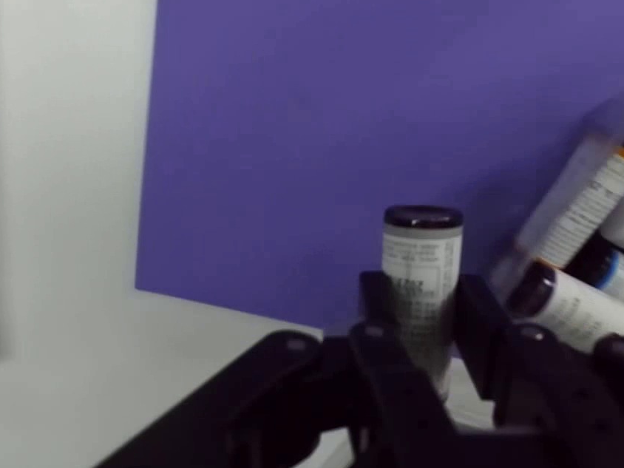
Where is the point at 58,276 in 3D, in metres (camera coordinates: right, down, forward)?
(-0.131, 0.022, 0.283)

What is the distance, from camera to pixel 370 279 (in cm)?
16.1

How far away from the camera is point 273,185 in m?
0.252

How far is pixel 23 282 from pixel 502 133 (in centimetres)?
24.8

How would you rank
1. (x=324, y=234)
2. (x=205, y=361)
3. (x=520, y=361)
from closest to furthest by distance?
(x=520, y=361) → (x=324, y=234) → (x=205, y=361)

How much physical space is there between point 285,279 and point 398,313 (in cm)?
11.9

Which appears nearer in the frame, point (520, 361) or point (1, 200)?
point (520, 361)

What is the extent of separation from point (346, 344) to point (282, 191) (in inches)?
5.25

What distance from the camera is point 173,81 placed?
0.770ft

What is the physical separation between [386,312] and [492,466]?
0.057 meters

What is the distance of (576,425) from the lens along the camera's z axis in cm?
8.7

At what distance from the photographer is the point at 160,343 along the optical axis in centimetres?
29.6

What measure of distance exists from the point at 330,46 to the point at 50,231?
163 mm

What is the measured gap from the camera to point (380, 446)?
0.291 feet

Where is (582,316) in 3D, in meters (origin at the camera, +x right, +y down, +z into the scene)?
(0.114, 0.035, 0.225)

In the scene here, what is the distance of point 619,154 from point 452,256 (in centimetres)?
10.0

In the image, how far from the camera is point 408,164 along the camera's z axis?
0.796ft

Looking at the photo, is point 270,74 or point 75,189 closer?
point 270,74

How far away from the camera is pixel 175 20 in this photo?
224mm

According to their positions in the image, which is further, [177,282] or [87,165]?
[177,282]

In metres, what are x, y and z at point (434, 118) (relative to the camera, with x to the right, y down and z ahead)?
(0.053, -0.050, 0.233)

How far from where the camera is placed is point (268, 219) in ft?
0.851

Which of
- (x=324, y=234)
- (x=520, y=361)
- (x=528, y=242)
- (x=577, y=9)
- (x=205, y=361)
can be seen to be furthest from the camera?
(x=205, y=361)
